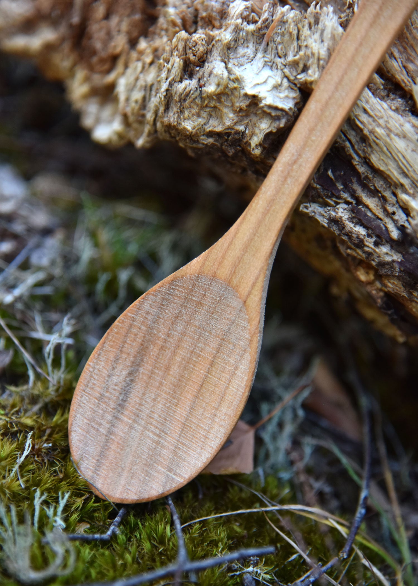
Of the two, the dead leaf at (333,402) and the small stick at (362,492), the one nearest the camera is the small stick.
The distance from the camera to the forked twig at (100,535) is 12 centimetres.
